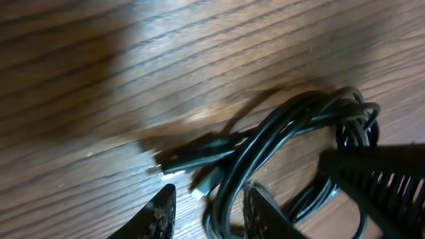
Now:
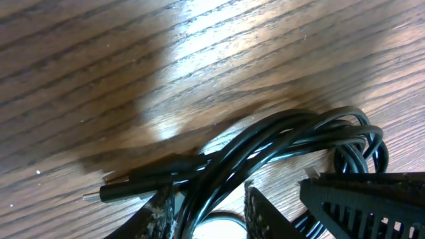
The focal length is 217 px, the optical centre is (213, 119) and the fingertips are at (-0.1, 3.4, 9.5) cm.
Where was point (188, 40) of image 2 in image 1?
[226, 45]
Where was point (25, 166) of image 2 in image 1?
[81, 148]
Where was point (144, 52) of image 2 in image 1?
[191, 52]
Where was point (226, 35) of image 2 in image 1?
[254, 43]
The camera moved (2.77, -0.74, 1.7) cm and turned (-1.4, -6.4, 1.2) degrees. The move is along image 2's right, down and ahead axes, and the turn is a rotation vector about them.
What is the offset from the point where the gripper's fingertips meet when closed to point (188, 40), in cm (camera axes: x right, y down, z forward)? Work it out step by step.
Match in image 1: (226, 45)
Lens distortion: small
Without the rotation = (226, 45) rotated by (1.4, 6.4, -1.2) degrees = (249, 38)
Disparity in x = 249 - 188 = 61 px
Pixels from centre = 249 - 213 = 36 px
Depth = (focal length * move right - pixels from centre * move ahead) / disparity = (217 * 2.77 - 36 * 1.7) / 61 = (601.09 - 61.2) / 61 = 539.89 / 61 = 8.9 cm
Right of the camera = (x - centre x) * depth / focal length = (188 - 213) * 8.9 / 217 = -1.0 cm
Down from the camera = (y - centre y) * depth / focal length = (40 - 119) * 8.9 / 217 = -3.2 cm
Offset = (right, down, depth) - fingertips = (-1.0, -3.2, 8.9) - (-0.1, 3.4, 9.5) = (-0.9, -6.6, -0.6) cm
Between the fingers? no
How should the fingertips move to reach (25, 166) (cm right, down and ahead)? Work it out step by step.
Match in image 1: (81, 148)
Lens distortion: small
Without the rotation = (81, 148) rotated by (1.4, 6.4, -1.2) degrees = (113, 143)
Disparity in x = 113 - 25 = 88 px
Pixels from centre = 113 - 213 = -100 px
Depth = (focal length * move right - pixels from centre * move ahead) / disparity = (217 * 2.77 - (-100) * 1.7) / 88 = (601.09 - (-170)) / 88 = 771.09 / 88 = 8.8 cm
Right of the camera = (x - centre x) * depth / focal length = (25 - 213) * 8.8 / 217 = -7.6 cm
Down from the camera = (y - centre y) * depth / focal length = (166 - 119) * 8.8 / 217 = 1.9 cm
Offset = (right, down, depth) - fingertips = (-7.6, 1.9, 8.8) - (-0.1, 3.4, 9.5) = (-7.5, -1.5, -0.7) cm
Between the fingers? no
